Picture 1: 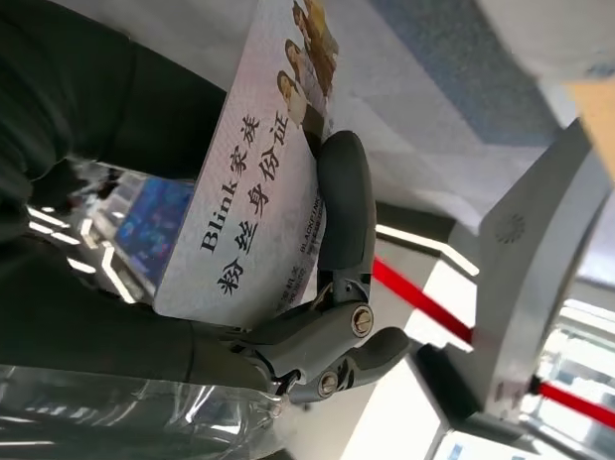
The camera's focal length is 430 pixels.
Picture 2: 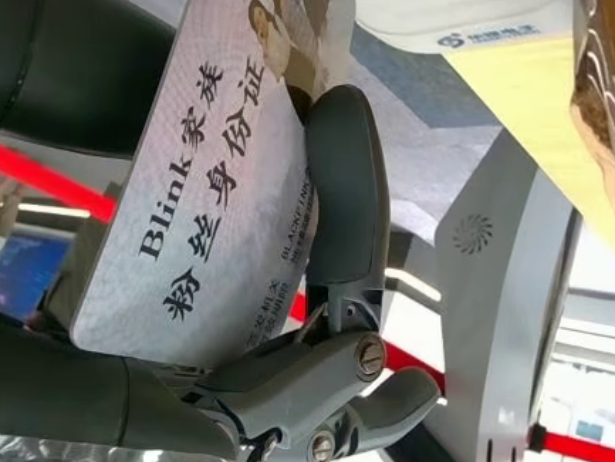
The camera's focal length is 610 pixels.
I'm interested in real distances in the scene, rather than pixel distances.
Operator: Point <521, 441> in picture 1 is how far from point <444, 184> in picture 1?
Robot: 1.87m.
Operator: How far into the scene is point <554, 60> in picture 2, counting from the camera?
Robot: 0.25m.
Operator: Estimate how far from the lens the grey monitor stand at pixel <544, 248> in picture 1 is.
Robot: 1.15m.
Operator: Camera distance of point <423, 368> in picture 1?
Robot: 1.11m.
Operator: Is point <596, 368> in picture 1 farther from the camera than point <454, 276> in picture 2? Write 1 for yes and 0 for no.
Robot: 1
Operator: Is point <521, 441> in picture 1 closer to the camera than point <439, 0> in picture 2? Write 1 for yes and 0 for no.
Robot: 0
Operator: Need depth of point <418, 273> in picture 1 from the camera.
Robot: 3.46m.
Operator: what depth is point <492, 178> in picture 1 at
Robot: 2.31m.
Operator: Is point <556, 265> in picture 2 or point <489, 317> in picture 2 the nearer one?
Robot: Point <489, 317> in picture 2.
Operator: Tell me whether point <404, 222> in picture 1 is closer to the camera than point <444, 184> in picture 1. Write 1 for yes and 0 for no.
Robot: 0
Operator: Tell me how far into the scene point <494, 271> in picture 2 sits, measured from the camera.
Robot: 1.28m.
